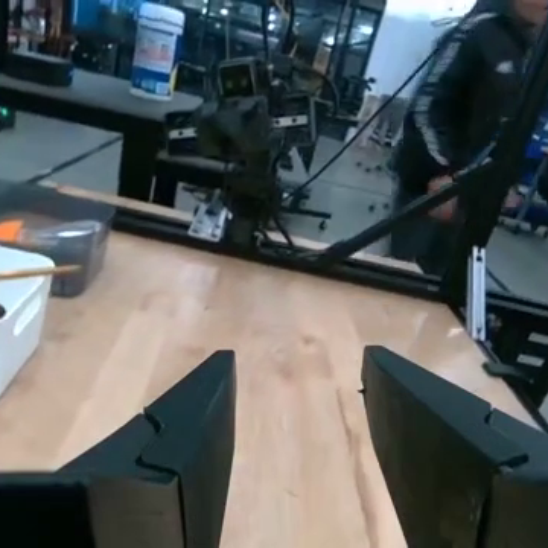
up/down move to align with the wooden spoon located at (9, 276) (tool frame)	down: 90 mm
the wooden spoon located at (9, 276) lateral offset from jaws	left: 222 mm
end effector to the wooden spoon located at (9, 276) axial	309 mm
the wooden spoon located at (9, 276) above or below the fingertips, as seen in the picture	above
